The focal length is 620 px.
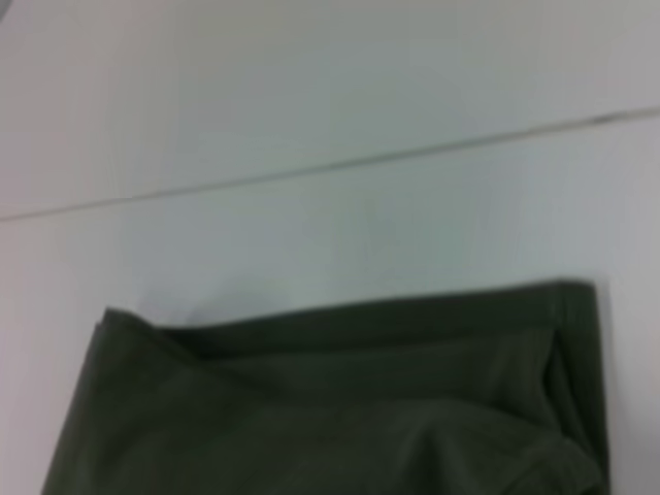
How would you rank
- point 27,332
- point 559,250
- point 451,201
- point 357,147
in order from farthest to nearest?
point 27,332
point 357,147
point 451,201
point 559,250

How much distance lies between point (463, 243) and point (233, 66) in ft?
0.893

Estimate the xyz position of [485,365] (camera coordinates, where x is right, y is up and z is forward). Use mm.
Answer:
(63, -49, 264)

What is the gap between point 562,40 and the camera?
0.333 meters

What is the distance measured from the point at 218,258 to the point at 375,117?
129mm

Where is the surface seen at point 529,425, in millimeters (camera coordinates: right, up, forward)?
(74, -67, 240)

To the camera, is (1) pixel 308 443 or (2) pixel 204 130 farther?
(2) pixel 204 130

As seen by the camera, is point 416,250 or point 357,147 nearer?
point 416,250

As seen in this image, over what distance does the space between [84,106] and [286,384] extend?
1.299ft

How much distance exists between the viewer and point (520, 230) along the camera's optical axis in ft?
0.948

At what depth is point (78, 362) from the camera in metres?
0.398

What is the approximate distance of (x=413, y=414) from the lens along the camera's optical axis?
0.874ft

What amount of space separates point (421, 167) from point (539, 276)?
9.6 centimetres

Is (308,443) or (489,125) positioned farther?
(489,125)

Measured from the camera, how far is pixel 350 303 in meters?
0.317

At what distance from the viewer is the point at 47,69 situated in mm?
671

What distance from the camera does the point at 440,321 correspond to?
0.285 meters

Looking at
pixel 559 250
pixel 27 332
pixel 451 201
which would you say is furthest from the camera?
pixel 27 332

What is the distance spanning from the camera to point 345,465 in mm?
269

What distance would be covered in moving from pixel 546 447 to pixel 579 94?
0.573 feet

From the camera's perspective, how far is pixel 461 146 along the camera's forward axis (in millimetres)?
332

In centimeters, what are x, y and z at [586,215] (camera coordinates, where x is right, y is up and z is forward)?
(11.0, 1.5, 27.7)

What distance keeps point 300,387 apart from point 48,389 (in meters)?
0.191
